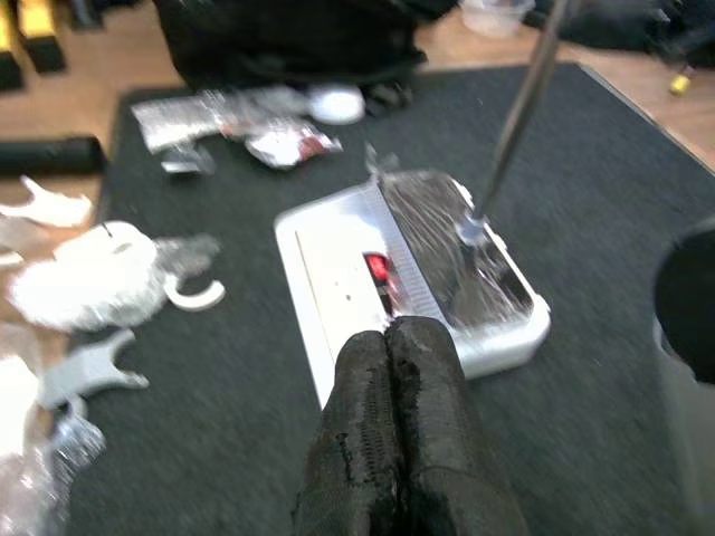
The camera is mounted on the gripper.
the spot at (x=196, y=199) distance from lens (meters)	0.586
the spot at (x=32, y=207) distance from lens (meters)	0.566
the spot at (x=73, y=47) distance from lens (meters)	0.879
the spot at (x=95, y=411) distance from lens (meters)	0.400
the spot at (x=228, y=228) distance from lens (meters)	0.553
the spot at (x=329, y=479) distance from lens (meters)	0.062
